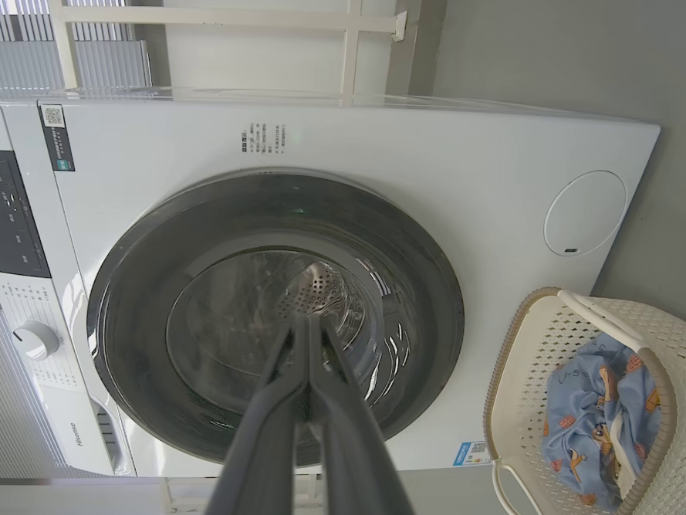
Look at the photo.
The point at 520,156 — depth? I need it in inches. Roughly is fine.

approximately 17 in

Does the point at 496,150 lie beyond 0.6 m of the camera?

no

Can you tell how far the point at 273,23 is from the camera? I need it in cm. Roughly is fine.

approximately 102 cm

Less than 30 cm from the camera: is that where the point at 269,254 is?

no

